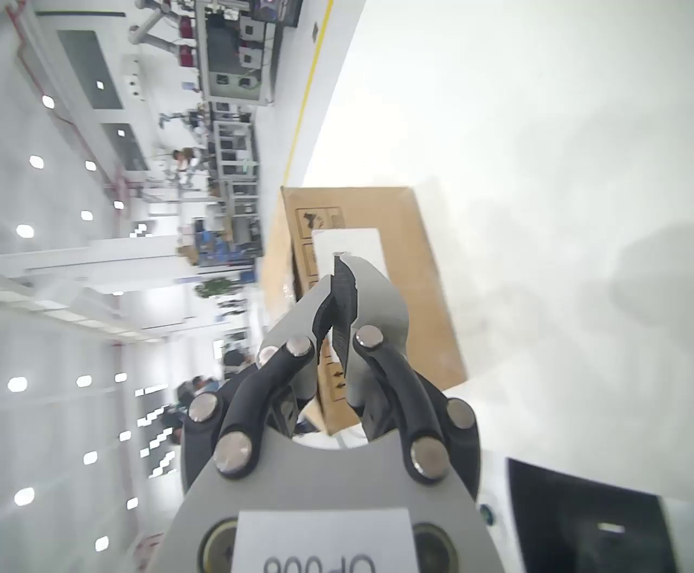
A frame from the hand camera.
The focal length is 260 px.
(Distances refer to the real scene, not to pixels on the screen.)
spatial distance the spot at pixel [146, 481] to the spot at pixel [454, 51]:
833 cm
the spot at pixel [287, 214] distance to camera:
27 cm
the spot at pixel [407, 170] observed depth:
32 cm
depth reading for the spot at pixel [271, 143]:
378 cm
